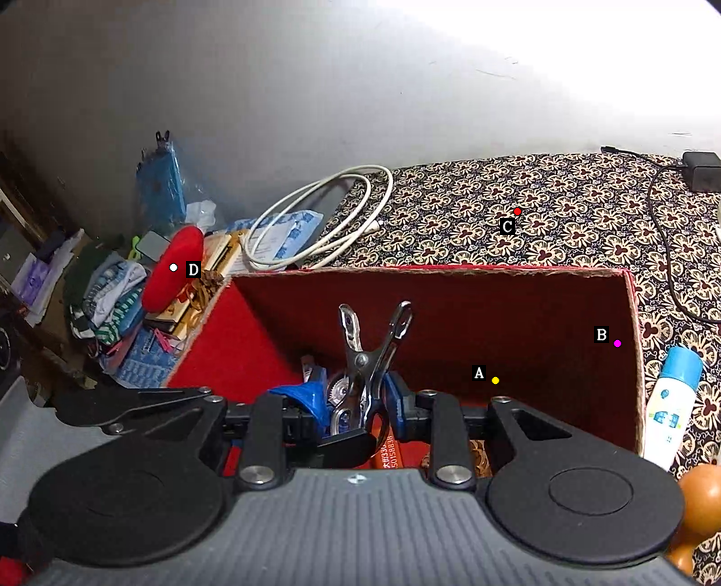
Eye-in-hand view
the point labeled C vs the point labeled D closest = point labeled C
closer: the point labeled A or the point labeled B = point labeled B
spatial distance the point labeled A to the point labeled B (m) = 0.120
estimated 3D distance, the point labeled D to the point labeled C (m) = 0.551
